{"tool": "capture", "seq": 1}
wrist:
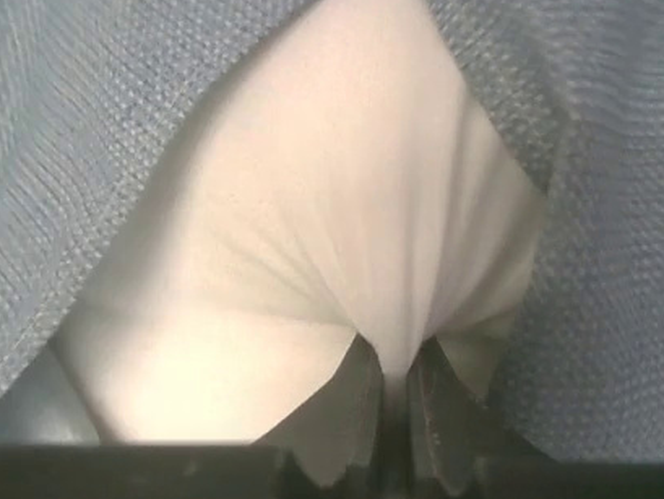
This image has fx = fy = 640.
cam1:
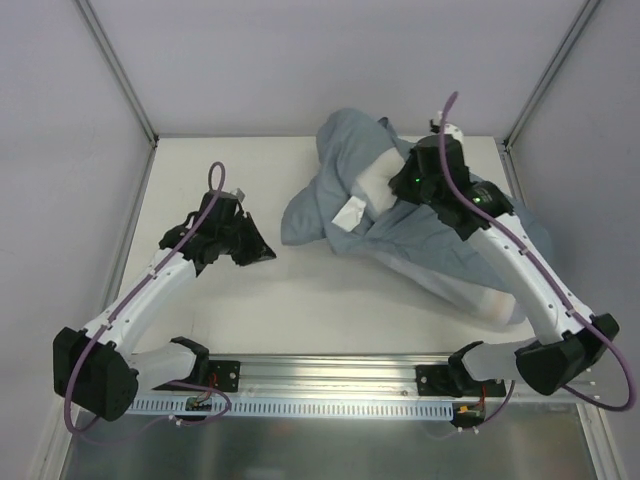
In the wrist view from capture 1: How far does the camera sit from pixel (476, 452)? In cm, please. 7.6 cm
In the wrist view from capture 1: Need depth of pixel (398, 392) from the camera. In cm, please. 11.7 cm
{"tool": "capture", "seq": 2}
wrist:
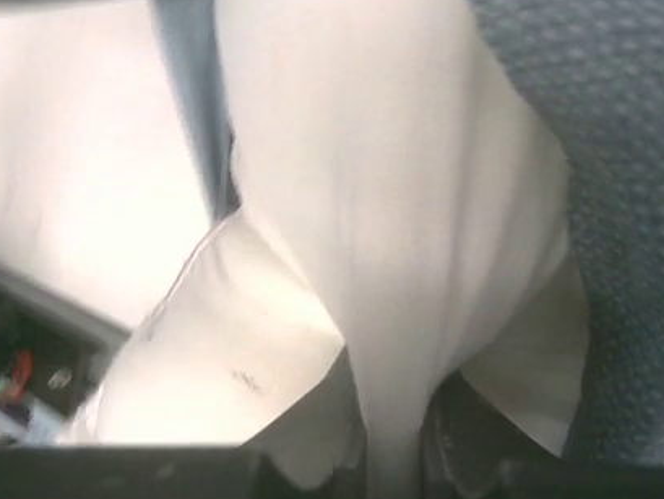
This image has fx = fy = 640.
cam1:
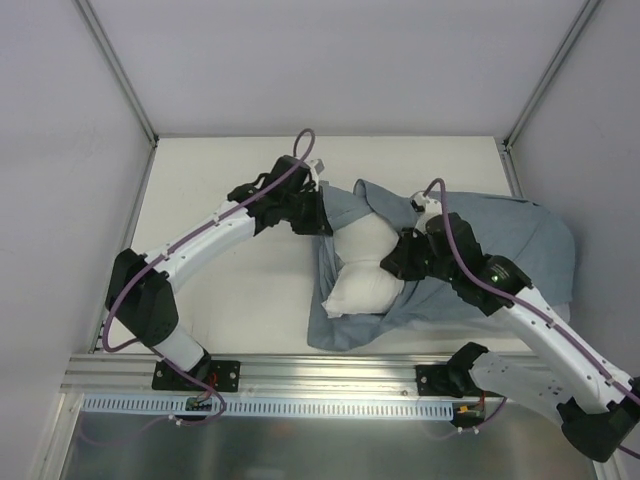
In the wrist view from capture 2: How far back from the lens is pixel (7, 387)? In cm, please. 55.5 cm
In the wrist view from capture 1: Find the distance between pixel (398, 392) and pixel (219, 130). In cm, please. 7.2 cm
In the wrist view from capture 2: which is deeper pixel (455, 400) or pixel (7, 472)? Pixel (455, 400)
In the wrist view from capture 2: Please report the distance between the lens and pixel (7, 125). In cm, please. 56.4 cm
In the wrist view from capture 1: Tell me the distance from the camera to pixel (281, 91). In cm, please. 14.1 cm
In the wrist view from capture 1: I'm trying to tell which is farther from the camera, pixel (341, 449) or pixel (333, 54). Pixel (333, 54)
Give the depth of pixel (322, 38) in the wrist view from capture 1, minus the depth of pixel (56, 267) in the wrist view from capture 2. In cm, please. -39.6 cm
